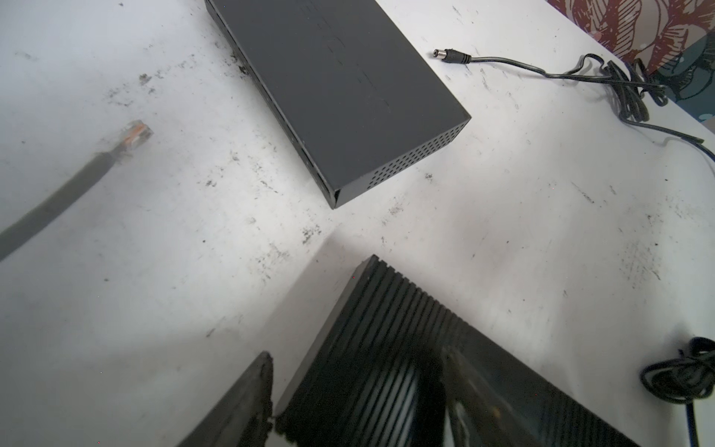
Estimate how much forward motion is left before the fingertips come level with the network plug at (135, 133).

Approx. 6.4 centimetres.

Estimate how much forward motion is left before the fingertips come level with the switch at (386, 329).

Approx. 0.6 centimetres.

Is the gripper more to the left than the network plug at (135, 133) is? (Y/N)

N.

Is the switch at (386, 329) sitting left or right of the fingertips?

Right.

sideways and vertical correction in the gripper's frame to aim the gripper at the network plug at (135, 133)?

Left: 10.3 centimetres, up: 6.8 centimetres.

